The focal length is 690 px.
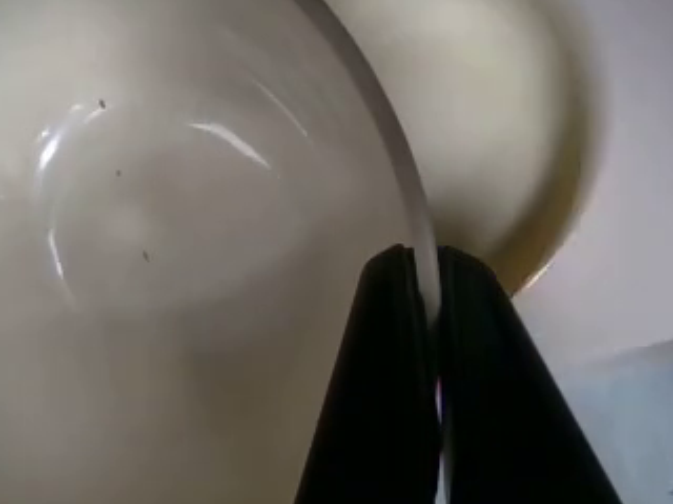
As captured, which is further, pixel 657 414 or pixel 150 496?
pixel 657 414

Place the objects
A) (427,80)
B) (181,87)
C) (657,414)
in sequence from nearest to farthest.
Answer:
1. (181,87)
2. (427,80)
3. (657,414)

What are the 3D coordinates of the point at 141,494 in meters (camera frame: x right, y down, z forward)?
(-0.049, 0.061, 0.172)

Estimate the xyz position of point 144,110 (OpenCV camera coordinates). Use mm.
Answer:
(-48, -35, 176)

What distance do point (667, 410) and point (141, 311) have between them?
511mm

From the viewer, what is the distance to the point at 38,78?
17.5 cm

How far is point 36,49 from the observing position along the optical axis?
6.74 inches

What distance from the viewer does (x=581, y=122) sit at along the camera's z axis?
22.4cm

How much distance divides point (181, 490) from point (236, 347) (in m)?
0.038

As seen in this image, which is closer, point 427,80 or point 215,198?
point 215,198

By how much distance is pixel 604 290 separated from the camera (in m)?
0.208

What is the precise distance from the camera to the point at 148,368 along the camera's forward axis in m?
0.183

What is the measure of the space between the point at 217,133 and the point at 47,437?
90 millimetres

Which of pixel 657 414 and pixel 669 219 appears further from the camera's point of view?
pixel 657 414

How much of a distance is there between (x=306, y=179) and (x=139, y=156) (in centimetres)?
4.8

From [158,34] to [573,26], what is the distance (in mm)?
141

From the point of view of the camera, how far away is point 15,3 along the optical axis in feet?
0.538

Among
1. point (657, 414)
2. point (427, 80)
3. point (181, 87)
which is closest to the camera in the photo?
point (181, 87)

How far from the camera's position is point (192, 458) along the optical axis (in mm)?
175

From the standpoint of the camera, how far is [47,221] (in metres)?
0.187

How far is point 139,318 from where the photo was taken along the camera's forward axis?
18.3cm

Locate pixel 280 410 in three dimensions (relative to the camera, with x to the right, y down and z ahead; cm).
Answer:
(-1.4, 4.0, 17.0)
